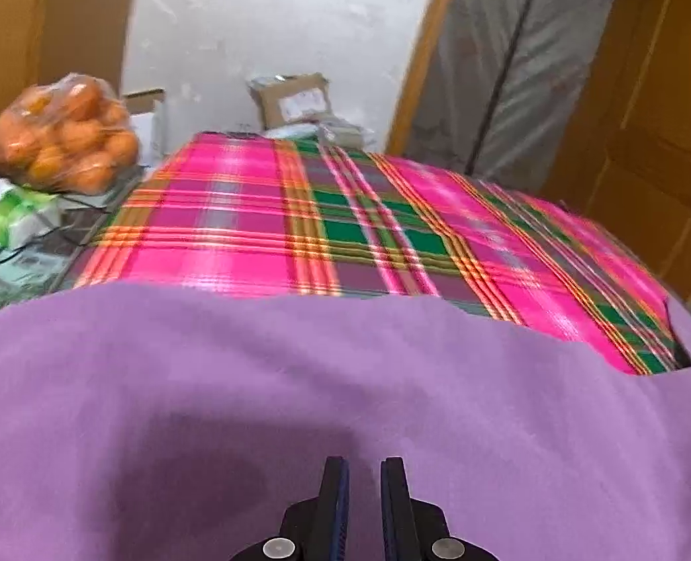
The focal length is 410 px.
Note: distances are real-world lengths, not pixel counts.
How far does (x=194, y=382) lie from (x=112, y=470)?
0.160ft

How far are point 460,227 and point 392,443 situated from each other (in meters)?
0.322

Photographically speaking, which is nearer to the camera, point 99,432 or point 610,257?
point 99,432

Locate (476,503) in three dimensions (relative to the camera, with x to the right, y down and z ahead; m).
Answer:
(0.050, 0.083, 0.132)

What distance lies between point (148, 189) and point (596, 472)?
41.6 cm

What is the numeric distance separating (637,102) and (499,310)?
58.24 inches

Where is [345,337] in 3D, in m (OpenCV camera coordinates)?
(0.000, 0.025, 0.181)

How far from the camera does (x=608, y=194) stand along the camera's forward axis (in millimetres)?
1295

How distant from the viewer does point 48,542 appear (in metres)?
0.084

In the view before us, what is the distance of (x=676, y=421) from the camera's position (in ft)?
0.633

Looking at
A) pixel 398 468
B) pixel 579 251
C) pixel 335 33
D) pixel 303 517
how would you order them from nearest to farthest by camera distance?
pixel 303 517 → pixel 398 468 → pixel 579 251 → pixel 335 33

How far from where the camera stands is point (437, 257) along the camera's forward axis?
0.347 m

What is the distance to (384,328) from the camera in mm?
190

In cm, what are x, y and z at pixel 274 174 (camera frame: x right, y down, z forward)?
(-8.0, -12.1, 44.8)

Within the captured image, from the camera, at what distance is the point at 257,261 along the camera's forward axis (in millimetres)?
282

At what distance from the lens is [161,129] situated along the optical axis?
4.015 feet

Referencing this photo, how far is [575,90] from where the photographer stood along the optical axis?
1.539 meters

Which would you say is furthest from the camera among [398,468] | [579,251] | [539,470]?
[579,251]

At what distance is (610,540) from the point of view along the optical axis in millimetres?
126

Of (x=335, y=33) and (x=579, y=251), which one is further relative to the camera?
(x=335, y=33)

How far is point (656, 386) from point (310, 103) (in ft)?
3.819

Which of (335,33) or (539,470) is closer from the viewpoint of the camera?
(539,470)

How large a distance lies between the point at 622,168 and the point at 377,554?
1591mm
